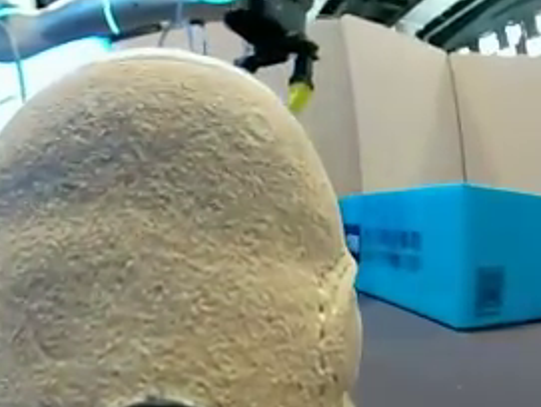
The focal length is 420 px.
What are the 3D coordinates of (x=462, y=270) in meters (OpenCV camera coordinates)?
(0.193, 0.054, 0.386)

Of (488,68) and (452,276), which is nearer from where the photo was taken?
(452,276)

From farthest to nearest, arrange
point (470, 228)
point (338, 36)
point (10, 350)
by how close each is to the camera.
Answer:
point (338, 36)
point (470, 228)
point (10, 350)

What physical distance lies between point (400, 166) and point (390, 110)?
0.895ft

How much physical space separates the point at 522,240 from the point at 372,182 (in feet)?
5.026

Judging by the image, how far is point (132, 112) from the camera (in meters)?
0.065

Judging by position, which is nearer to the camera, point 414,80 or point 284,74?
point 284,74

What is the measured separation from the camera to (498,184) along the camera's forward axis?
2168 millimetres

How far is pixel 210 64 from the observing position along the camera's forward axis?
0.248 feet

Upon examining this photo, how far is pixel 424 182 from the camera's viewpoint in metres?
2.092

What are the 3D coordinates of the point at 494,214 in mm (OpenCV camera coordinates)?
(231, -3, 390)

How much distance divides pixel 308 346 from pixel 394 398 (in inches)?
7.98

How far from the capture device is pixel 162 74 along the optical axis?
0.070m

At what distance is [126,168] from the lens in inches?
2.47

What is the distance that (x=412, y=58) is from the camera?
2.113 metres

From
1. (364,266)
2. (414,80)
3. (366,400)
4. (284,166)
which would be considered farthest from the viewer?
(414,80)

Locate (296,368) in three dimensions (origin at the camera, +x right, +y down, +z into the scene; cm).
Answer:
(0.5, 2.4, 5.9)

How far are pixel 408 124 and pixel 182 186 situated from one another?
2.155m

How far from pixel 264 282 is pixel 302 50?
51.0cm

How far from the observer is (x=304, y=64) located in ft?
1.704

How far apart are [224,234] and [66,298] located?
2.6 cm

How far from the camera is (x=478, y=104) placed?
2205mm

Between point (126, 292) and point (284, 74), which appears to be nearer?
point (126, 292)
